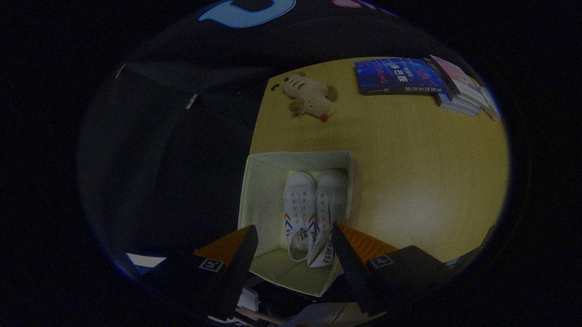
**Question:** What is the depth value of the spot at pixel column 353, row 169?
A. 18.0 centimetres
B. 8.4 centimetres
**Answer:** A. 18.0 centimetres

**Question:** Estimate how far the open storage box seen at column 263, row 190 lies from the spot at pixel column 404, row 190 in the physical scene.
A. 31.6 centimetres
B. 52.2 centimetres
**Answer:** A. 31.6 centimetres

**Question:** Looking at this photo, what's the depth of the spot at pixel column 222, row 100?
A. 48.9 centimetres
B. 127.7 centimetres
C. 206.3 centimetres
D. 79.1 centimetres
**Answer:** D. 79.1 centimetres

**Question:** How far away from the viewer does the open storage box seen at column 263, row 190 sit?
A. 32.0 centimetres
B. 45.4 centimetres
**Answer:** A. 32.0 centimetres

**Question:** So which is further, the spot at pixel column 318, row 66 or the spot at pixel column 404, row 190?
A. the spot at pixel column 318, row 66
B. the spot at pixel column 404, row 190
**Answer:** A. the spot at pixel column 318, row 66

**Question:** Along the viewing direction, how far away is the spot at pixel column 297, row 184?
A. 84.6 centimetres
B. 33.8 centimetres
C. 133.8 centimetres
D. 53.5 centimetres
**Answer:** B. 33.8 centimetres

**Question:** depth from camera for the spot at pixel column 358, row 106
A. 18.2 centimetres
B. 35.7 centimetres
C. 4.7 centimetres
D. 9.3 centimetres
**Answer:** B. 35.7 centimetres

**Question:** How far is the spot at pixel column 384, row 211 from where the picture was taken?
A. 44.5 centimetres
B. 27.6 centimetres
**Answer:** B. 27.6 centimetres

